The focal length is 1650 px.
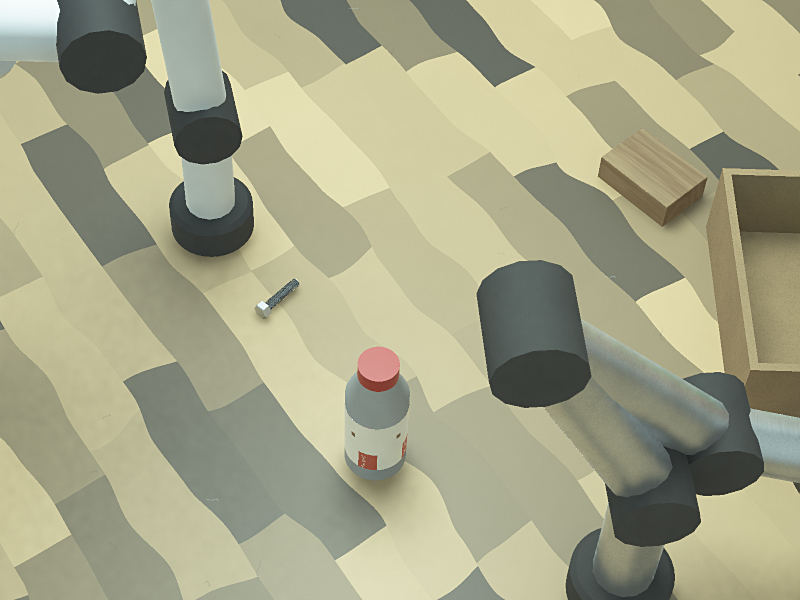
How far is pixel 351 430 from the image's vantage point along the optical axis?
1.20m

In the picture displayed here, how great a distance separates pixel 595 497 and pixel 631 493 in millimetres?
205

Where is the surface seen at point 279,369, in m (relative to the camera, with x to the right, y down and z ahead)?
(-0.095, 0.055, 1.302)

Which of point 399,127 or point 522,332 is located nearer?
point 522,332

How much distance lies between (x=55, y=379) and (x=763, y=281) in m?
0.58

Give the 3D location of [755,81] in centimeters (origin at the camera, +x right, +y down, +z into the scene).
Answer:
(32.6, -20.0, 151.2)

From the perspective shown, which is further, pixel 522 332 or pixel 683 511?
pixel 683 511

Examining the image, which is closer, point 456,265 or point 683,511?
point 683,511

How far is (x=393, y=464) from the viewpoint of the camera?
123.4 centimetres

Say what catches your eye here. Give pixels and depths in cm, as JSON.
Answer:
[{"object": "block", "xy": [652, 177], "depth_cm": 140.2}, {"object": "bottle", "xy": [376, 416], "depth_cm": 117.6}]

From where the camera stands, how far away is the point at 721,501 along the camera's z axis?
1243 mm

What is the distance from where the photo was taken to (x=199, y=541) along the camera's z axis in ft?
3.96

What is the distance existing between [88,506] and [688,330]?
0.50m

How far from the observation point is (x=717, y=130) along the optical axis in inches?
58.02

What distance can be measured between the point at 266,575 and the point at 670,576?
0.29m

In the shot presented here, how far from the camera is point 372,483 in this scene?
1.24 metres

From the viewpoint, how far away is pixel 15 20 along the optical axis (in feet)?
3.31

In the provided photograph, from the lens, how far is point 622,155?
1.42 m
